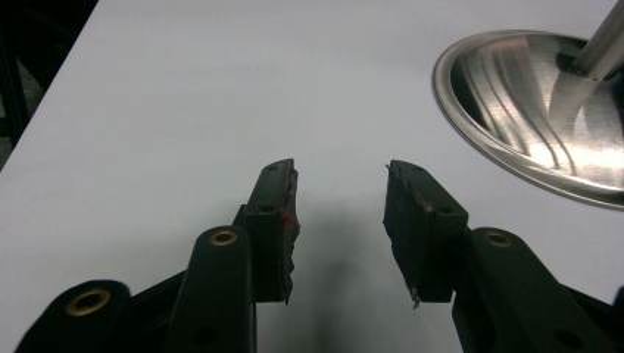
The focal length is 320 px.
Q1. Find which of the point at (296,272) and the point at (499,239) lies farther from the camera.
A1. The point at (296,272)

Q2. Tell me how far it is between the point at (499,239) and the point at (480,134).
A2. 4.3 inches

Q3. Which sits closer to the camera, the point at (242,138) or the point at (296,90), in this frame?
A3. The point at (242,138)

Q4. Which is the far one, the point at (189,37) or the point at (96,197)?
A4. The point at (189,37)

